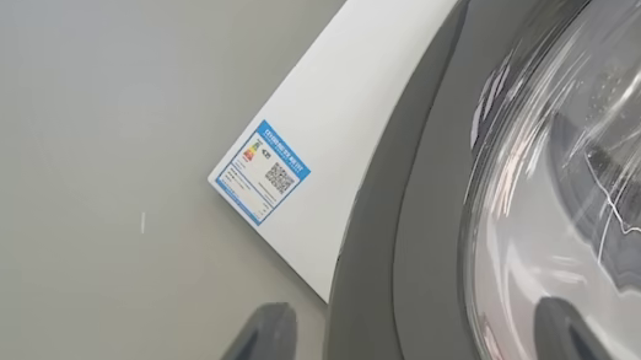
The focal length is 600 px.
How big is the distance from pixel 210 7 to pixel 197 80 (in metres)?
0.148

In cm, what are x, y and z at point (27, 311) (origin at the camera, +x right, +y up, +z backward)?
(-25.6, -11.7, -56.7)

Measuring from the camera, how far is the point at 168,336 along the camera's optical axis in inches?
24.47

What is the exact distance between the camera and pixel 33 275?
1.940 feet

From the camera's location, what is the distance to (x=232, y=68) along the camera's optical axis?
2.970ft

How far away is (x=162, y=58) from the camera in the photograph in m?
0.862

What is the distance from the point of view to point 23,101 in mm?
706

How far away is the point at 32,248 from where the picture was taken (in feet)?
1.996

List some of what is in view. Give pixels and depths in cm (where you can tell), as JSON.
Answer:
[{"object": "blue label", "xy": [260, 173], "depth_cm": 62.0}, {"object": "door", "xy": [426, 160]}]

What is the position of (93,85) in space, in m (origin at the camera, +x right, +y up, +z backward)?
(-0.265, 0.111, -0.772)

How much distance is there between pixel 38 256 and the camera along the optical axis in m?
0.606

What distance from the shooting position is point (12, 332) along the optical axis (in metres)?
0.550
